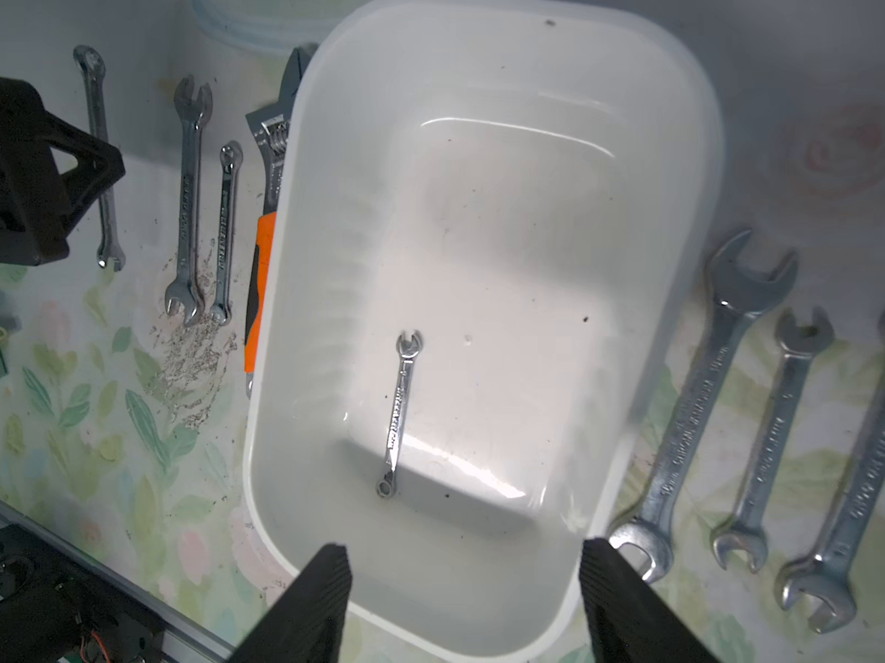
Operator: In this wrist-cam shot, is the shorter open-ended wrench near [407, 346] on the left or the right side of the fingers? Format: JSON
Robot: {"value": "left"}
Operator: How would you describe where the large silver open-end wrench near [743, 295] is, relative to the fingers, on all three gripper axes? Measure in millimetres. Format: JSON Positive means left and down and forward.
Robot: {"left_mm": -136, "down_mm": -27, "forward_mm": 104}
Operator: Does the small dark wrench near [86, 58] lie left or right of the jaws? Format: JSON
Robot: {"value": "left"}
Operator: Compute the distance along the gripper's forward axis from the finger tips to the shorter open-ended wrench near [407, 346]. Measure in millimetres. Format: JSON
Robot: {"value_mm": 134}
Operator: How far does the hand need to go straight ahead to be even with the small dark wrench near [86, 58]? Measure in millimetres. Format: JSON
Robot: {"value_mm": 248}
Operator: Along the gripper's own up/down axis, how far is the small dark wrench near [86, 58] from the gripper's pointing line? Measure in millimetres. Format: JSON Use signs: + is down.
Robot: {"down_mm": -135}
